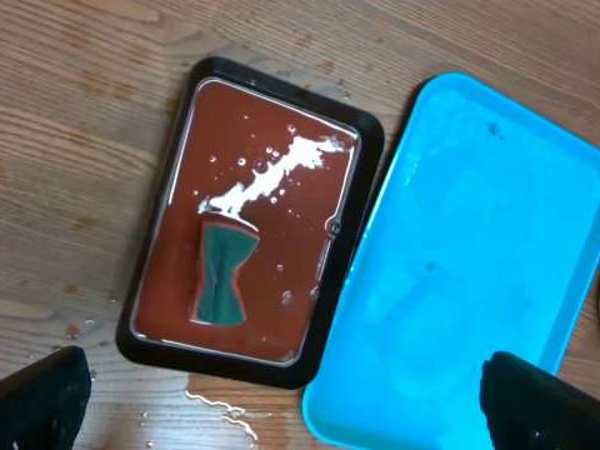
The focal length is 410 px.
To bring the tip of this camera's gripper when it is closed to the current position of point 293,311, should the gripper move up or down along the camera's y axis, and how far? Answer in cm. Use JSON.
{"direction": "down", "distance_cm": 5.4}

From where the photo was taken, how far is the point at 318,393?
427mm

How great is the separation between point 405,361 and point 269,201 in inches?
9.29

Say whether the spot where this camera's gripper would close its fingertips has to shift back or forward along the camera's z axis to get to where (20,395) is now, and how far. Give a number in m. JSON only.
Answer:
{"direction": "back", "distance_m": 0.026}

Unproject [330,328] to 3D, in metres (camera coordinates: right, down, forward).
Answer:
(0.030, 0.102, 0.405)

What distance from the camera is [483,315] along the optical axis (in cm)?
47.7

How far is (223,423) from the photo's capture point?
0.405 metres

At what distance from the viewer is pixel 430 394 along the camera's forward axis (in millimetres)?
467

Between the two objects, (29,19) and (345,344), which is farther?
(345,344)

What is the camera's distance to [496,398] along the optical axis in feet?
0.299

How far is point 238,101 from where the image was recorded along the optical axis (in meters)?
0.377

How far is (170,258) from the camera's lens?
372 millimetres

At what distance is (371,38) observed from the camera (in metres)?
0.415

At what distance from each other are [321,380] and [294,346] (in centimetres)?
5.1

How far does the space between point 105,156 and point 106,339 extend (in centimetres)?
16.7

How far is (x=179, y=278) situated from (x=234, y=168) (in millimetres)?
115

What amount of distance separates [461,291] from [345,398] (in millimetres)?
176

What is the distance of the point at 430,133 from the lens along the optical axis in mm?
437

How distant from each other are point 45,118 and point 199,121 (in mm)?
130

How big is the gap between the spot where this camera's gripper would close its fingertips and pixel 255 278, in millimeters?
305

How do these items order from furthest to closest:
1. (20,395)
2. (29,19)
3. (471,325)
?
(471,325)
(29,19)
(20,395)

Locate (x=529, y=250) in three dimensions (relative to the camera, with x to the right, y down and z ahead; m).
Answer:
(0.271, 0.030, 0.486)

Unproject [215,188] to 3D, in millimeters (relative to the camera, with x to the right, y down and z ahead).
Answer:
(-79, -35, 379)

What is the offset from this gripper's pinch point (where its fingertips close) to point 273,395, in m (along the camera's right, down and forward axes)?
(-0.024, 0.142, 0.322)

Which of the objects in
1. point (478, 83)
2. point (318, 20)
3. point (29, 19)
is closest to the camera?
point (29, 19)

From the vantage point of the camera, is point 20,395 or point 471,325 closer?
point 20,395

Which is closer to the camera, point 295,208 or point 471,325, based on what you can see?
point 295,208
